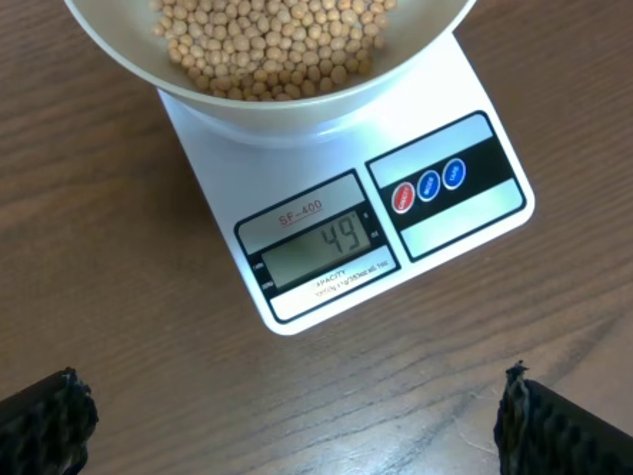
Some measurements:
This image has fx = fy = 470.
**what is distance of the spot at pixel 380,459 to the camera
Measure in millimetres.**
Approximately 236 millimetres.

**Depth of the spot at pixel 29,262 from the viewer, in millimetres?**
Approximately 246 millimetres.

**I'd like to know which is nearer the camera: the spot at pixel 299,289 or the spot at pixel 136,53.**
The spot at pixel 136,53.

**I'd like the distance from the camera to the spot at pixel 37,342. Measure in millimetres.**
Approximately 240 millimetres.

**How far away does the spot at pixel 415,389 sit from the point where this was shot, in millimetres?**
Approximately 241 millimetres.

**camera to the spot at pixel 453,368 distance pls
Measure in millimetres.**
Approximately 243 millimetres.

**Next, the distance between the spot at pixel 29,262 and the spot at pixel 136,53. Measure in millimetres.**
Approximately 133 millimetres.

